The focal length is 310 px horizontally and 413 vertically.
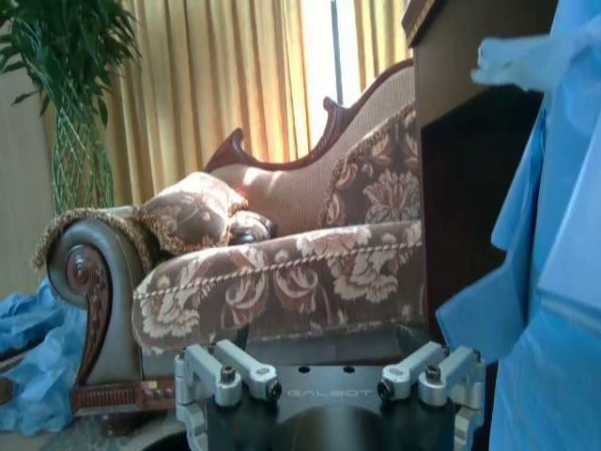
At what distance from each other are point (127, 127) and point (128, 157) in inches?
7.63

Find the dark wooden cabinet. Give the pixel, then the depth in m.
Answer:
(465, 197), 0.456 m

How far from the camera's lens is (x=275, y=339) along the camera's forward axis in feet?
3.002

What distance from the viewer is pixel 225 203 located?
1503 mm

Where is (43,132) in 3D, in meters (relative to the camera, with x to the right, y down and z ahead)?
(-2.096, -0.599, 2.438)

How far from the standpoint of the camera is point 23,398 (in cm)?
112.2

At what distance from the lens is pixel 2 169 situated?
211.6cm

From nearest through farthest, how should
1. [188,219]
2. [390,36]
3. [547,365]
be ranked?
[547,365], [188,219], [390,36]

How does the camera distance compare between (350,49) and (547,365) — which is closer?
(547,365)

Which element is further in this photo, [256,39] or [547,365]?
[256,39]

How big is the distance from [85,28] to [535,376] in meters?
2.309

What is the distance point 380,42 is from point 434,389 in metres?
2.533

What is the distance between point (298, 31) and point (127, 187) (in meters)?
1.769

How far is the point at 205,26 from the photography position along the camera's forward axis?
246.4 centimetres

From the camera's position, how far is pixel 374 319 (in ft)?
2.890

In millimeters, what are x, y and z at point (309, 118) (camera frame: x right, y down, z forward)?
(44, -671, 2436)

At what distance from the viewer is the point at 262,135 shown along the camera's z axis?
254.3 cm

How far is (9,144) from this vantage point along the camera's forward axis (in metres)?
2.175
